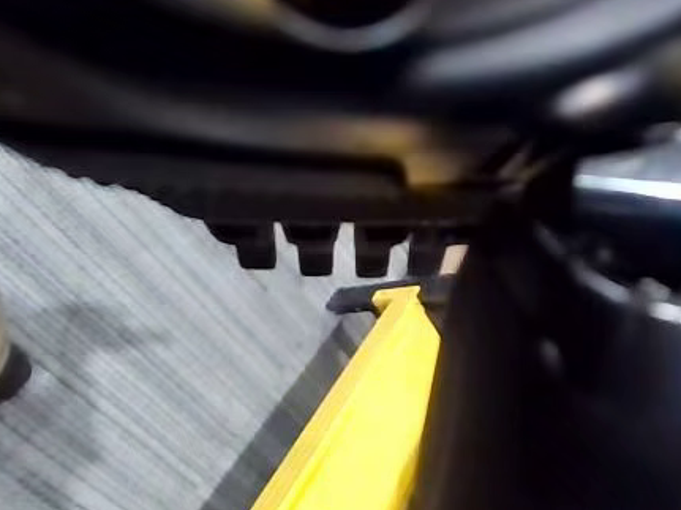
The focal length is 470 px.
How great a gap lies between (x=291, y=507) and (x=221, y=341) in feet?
0.972

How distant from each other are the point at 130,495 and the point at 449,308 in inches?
28.32

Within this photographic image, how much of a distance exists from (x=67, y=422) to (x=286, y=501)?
0.992 feet

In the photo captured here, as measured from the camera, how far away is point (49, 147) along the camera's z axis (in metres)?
0.055

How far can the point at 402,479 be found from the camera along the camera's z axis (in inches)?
26.32

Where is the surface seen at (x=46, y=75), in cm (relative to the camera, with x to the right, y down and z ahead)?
(-2.8, -1.7, 4.9)

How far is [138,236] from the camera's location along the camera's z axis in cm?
69.9

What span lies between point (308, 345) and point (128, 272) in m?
0.336

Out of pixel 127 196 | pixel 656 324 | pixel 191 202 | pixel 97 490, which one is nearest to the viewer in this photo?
pixel 656 324

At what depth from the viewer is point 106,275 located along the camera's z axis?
0.662 metres

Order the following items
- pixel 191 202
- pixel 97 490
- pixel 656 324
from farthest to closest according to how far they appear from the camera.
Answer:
pixel 97 490 → pixel 191 202 → pixel 656 324

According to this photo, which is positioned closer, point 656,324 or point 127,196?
point 656,324

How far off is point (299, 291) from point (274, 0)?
833 millimetres

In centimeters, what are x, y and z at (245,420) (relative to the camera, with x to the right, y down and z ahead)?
(-15.6, 27.5, 75.9)

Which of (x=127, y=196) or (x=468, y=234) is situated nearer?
(x=468, y=234)

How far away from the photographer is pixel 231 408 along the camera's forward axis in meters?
0.748

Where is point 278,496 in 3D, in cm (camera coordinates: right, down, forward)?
(-7.7, 30.2, 56.3)

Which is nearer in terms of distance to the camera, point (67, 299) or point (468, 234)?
point (468, 234)

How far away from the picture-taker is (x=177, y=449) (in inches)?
26.84

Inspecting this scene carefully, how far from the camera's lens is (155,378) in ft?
2.233

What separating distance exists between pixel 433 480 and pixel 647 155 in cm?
4.9

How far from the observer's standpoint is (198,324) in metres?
0.737

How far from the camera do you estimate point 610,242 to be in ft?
0.179
